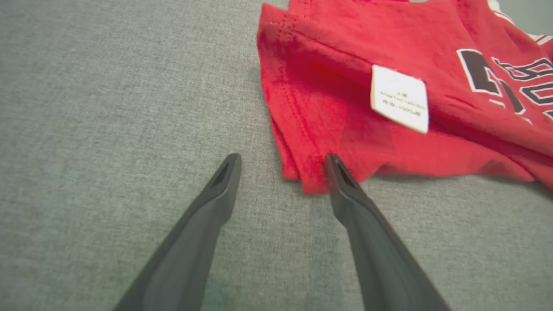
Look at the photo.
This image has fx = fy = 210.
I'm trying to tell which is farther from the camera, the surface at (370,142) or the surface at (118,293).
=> surface at (370,142)
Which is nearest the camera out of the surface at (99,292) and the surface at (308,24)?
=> surface at (99,292)
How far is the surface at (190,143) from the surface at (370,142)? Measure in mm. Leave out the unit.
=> 96
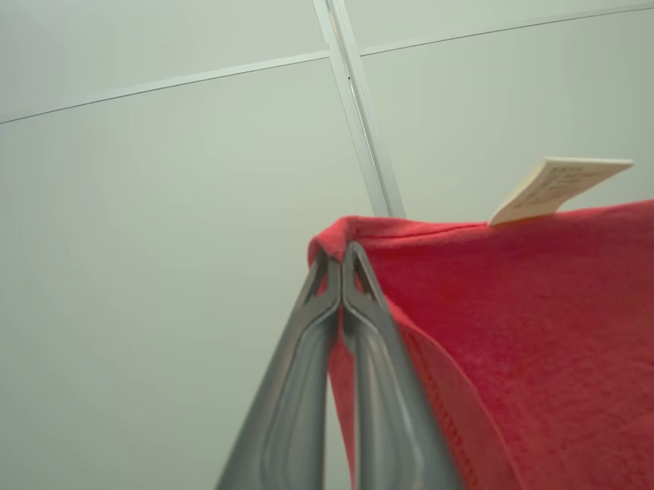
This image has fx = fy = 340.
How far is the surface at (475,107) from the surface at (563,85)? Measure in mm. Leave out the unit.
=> 271
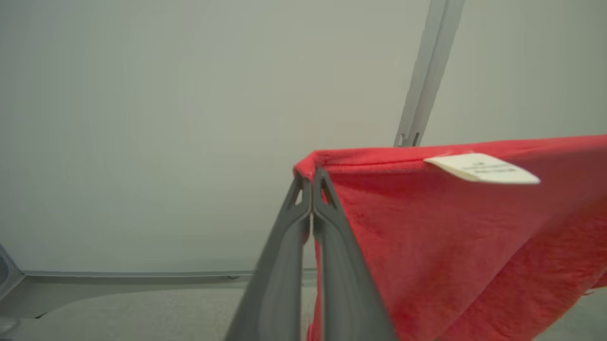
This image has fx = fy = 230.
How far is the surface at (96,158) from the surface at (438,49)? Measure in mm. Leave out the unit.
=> 714
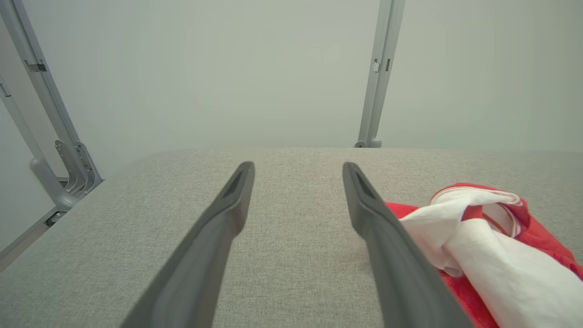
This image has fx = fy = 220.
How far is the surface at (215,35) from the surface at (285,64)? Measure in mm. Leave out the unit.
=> 206
